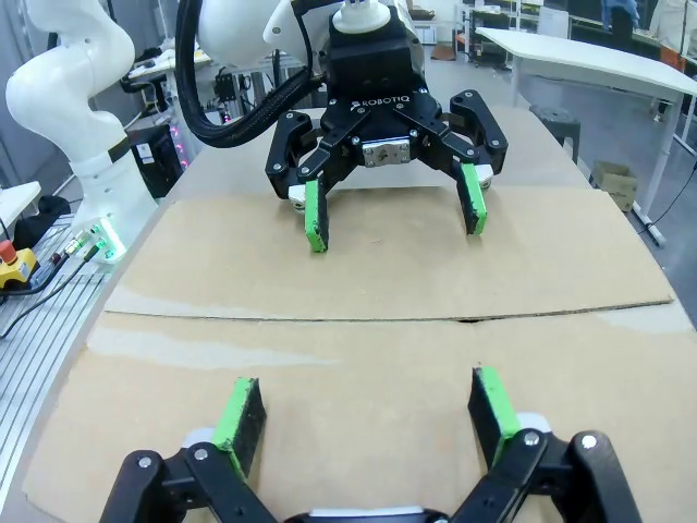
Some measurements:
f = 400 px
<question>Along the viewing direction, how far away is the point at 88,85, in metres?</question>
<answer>0.458 metres</answer>
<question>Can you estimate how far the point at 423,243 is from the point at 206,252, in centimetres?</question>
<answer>13.6 centimetres</answer>
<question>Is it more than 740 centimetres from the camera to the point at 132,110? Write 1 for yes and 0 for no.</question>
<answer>0</answer>
